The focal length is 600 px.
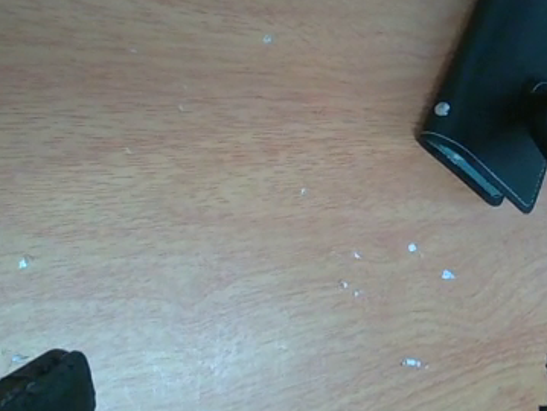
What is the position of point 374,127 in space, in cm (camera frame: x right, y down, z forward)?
(4.4, -3.4, 25.5)

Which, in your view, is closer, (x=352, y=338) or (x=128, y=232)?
(x=128, y=232)

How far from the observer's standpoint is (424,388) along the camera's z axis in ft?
0.951

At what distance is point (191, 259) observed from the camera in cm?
21.6

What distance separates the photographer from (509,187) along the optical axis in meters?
0.287

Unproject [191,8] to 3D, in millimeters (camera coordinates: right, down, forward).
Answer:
(-28, -68, 205)

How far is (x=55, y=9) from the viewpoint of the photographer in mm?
183

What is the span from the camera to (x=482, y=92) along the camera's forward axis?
0.267 meters

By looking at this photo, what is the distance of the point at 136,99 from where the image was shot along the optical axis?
199 millimetres

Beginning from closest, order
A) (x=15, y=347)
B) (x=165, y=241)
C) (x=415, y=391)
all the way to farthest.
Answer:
(x=15, y=347)
(x=165, y=241)
(x=415, y=391)

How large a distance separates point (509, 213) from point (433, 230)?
59mm

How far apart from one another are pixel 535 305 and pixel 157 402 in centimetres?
22.4

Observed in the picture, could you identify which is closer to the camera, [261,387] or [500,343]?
[261,387]

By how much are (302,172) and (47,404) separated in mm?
165

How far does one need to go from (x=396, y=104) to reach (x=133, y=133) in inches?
4.72

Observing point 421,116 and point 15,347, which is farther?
point 421,116

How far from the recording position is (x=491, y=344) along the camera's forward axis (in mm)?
315

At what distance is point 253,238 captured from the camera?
0.229 m

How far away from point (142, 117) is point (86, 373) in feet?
0.389

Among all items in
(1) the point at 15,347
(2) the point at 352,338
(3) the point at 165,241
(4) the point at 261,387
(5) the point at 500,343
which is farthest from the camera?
(5) the point at 500,343

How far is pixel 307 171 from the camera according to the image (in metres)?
0.239

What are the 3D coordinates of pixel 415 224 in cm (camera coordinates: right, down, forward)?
(6.6, 0.9, 27.5)

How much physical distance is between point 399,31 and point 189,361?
0.163 meters
